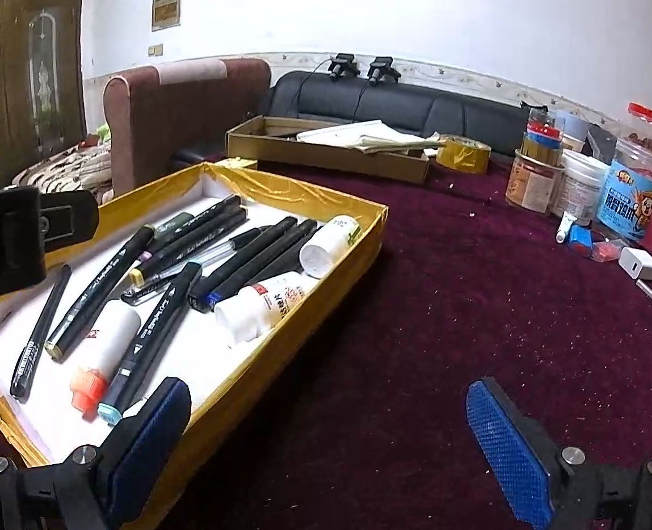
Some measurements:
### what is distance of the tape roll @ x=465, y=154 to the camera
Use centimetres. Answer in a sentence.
From the lens, the tape roll @ x=465, y=154 is about 57.7 centimetres away.

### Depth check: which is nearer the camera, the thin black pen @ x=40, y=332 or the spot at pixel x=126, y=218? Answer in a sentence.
In the depth comparison of the thin black pen @ x=40, y=332 and the spot at pixel x=126, y=218, the closer one is the thin black pen @ x=40, y=332.

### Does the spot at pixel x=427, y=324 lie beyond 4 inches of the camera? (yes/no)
yes

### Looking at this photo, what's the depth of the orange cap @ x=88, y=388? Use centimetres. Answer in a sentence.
The orange cap @ x=88, y=388 lies at roughly 14.5 centimetres from the camera.

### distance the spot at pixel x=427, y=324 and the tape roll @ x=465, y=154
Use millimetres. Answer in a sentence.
The segment joining the spot at pixel x=427, y=324 and the tape roll @ x=465, y=154 has a length of 453 millimetres.

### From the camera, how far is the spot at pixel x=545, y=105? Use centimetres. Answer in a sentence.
Relative to the camera, the spot at pixel x=545, y=105 sits at a depth of 133.2 centimetres.

